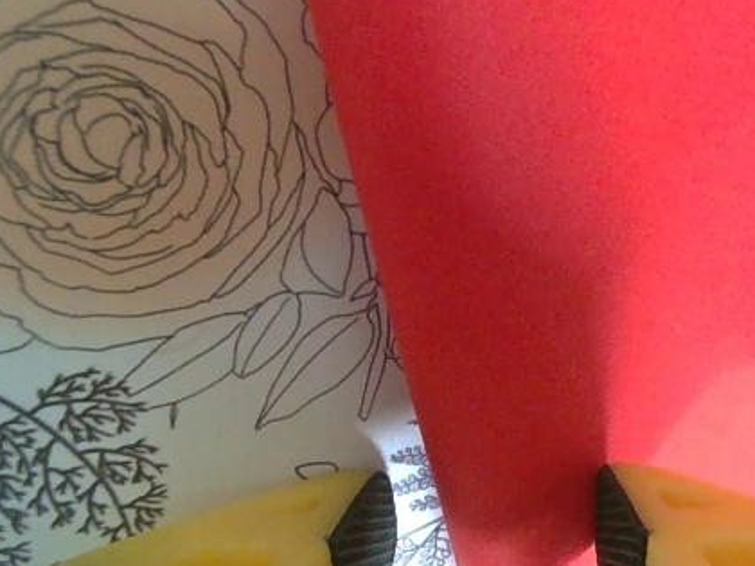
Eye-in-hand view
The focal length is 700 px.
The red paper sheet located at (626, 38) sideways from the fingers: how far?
0.6 in right

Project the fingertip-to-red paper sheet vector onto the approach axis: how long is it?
0.6 in

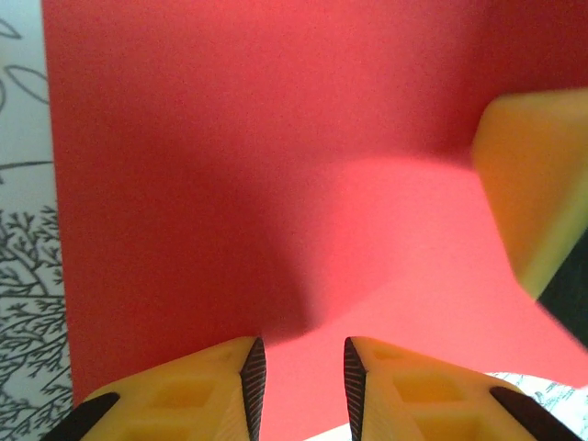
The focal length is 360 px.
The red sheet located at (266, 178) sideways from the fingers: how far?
0.3 in left

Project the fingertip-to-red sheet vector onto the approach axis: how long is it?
0.3 in

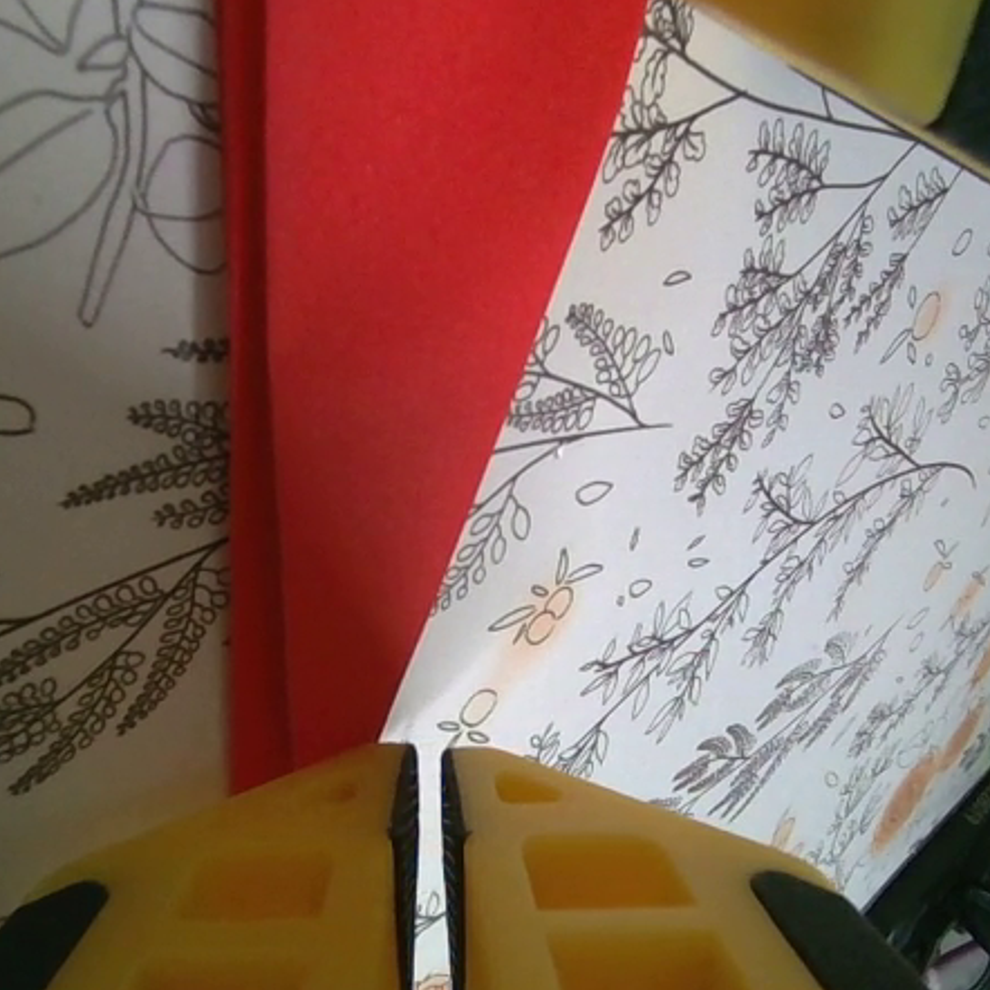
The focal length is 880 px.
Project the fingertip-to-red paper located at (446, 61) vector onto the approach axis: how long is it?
0.3 in

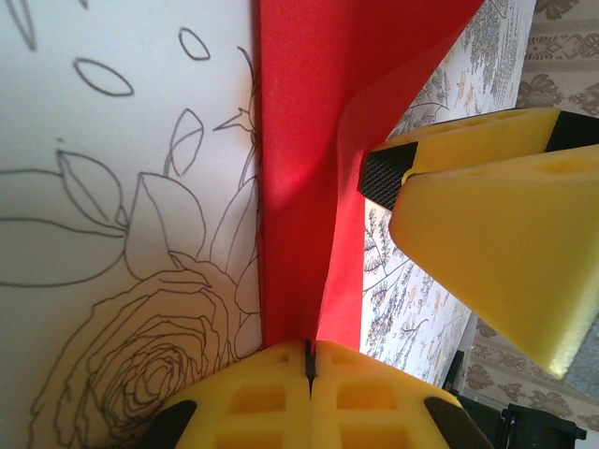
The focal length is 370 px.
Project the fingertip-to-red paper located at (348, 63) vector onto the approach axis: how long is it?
1.0 in

